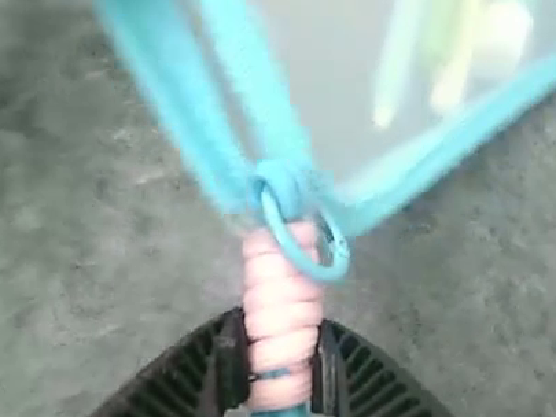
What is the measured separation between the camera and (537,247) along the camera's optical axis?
258mm

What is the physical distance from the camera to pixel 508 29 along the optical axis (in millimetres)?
263

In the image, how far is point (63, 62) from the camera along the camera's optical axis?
231 mm

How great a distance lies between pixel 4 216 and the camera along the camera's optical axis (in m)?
0.224

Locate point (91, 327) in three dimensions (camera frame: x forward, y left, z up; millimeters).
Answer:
(225, 66, -42)

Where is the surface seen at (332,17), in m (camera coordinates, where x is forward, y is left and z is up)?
(0.243, -0.021, 0.074)

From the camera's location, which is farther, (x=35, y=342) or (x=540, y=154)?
(x=540, y=154)

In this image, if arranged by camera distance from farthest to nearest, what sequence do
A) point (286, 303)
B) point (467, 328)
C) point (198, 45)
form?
point (467, 328) > point (198, 45) > point (286, 303)

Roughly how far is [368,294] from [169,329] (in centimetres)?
7.8

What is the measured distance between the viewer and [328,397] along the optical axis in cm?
11.8

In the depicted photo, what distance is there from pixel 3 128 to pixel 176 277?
0.079 meters

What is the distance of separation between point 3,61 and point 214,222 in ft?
0.301

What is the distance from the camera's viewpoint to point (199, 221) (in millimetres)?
234

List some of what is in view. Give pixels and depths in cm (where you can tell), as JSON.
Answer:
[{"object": "teal ring", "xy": [305, 228]}, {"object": "pouch", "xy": [380, 29], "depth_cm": 25.0}]

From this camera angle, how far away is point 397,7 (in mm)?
252

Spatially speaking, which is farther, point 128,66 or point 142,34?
point 128,66

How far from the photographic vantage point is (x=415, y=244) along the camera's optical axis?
0.817 feet

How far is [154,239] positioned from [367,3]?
4.90 inches
